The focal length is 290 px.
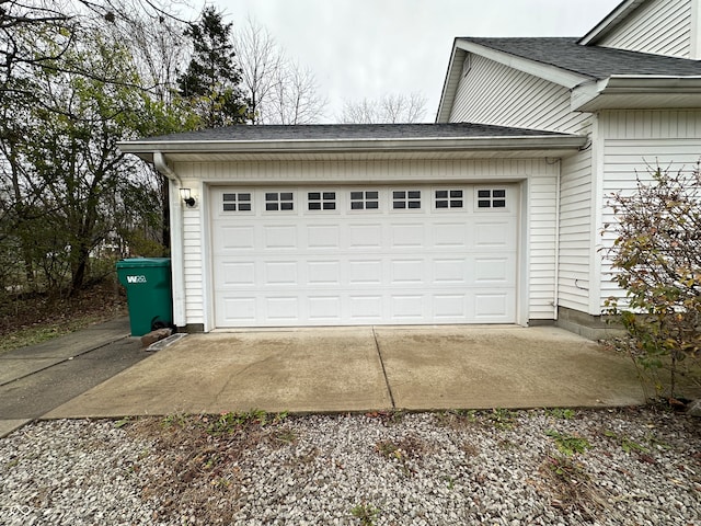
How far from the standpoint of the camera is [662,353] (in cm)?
206

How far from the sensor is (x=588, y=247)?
3.80 meters

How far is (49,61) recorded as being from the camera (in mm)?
5555

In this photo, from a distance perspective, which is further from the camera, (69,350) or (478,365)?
(69,350)

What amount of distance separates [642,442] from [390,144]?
3606 mm

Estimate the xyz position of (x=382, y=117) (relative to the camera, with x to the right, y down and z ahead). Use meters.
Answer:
(1.61, -7.22, 14.59)

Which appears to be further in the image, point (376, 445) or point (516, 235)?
point (516, 235)

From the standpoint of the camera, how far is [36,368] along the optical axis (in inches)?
126

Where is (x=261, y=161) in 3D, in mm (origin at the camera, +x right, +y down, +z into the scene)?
(-1288, -1462, 4230)

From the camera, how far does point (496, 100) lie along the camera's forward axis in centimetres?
586

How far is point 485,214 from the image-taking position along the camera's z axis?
14.7ft

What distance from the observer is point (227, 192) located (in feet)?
14.7

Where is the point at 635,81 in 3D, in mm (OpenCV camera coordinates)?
(3077, -1955, 3162)

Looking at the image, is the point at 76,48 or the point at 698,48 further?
the point at 76,48

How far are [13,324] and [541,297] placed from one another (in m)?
8.93

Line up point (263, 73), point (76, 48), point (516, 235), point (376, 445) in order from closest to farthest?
point (376, 445) < point (516, 235) < point (76, 48) < point (263, 73)

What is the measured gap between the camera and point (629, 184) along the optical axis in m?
3.68

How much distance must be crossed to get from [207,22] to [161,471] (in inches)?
297

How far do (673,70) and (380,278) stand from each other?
4.40m

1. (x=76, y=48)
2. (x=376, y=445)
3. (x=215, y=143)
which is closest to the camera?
(x=376, y=445)

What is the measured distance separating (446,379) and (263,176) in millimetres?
3545

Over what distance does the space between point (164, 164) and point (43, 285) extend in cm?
484

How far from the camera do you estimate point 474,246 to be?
450 centimetres
